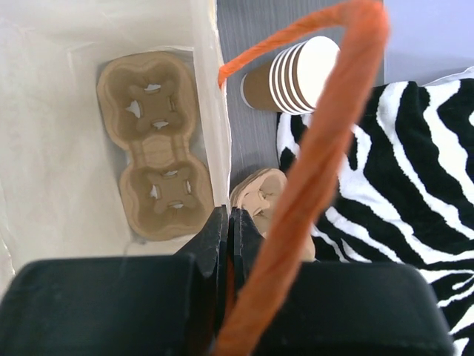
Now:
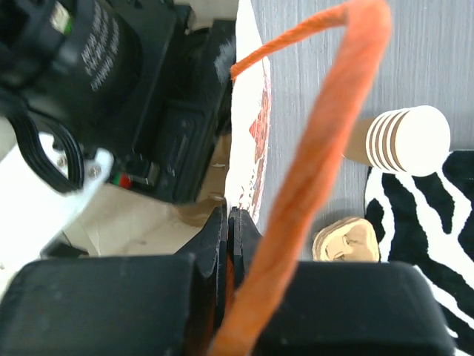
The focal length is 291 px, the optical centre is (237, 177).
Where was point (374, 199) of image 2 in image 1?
[286, 148]
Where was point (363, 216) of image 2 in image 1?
[277, 167]
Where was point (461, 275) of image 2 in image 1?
[369, 206]
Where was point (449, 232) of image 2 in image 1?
[355, 168]
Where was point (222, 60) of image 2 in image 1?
out of view
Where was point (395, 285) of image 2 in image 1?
on the gripper
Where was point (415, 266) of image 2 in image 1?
[331, 207]
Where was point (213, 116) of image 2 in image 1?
moved
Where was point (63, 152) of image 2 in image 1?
out of view
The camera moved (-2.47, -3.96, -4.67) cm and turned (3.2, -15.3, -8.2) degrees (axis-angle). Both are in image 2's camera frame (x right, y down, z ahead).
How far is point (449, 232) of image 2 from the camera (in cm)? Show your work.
Same point in image 1: (355, 168)
Lens distortion: small
Without the rotation = (355, 168) rotated by (-3.2, 15.3, 8.2) degrees = (458, 210)
Shift in y = 210 - 232 = -22 px
Pixels from centre = 210 - 177 = 33 px
Depth = (focal length * move down - pixels from centre * move ahead) / shift = (291 * (-3.96) - 33 * (-4.67)) / (-22) = (-1152.36 - (-154.11)) / (-22) = -998.25 / (-22) = 45.4 cm
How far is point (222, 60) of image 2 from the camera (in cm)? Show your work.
Same point in image 1: out of view, so can't triangulate
Estimated depth ≈ 15.1 cm
